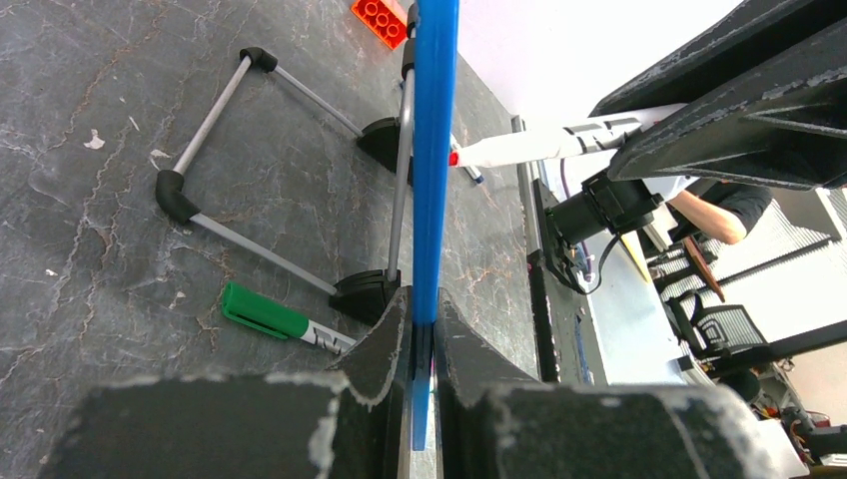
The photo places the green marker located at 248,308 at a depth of 192 mm.
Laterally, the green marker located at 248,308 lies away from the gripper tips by 79 mm left.
